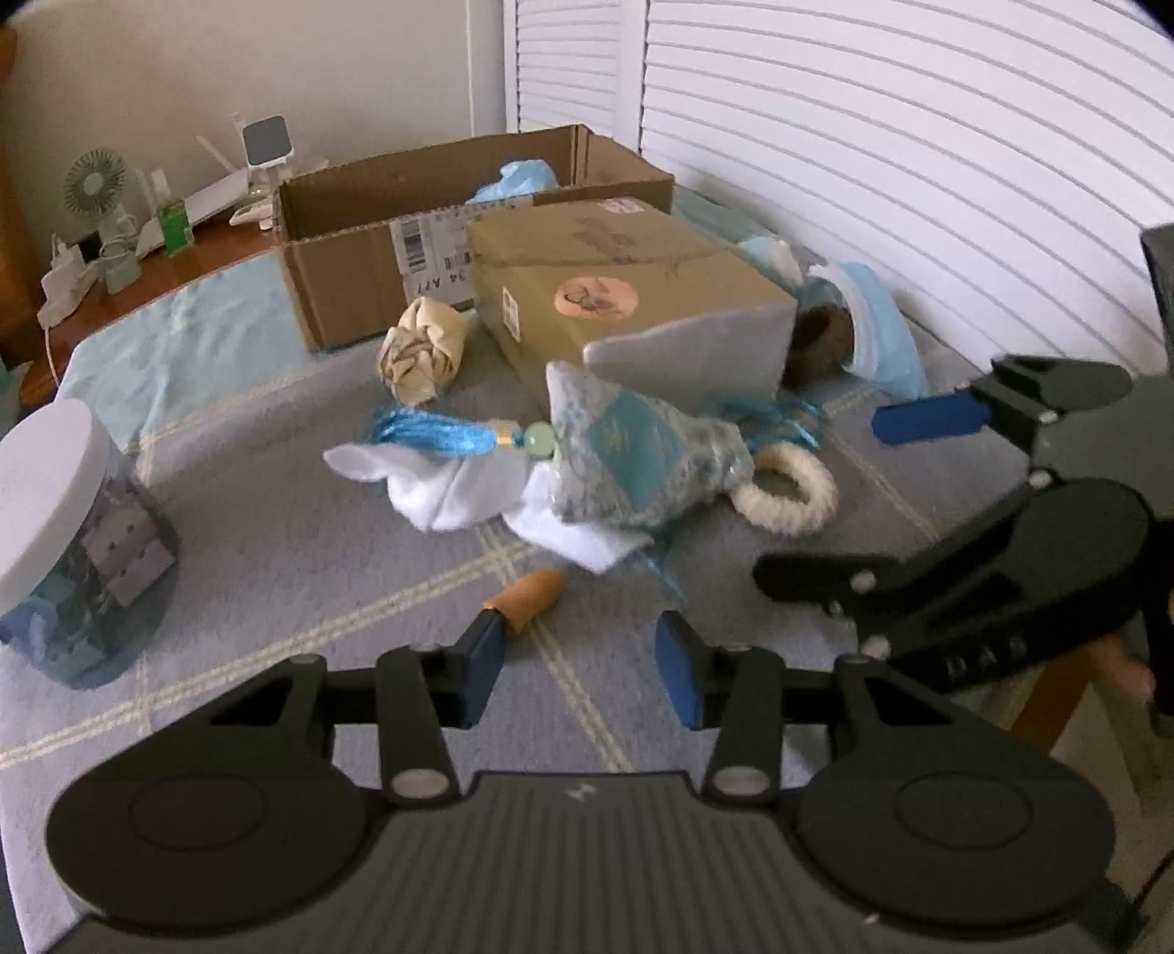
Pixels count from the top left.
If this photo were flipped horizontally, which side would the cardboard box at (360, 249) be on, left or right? Right.
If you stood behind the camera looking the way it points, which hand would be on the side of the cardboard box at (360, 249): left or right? Left.
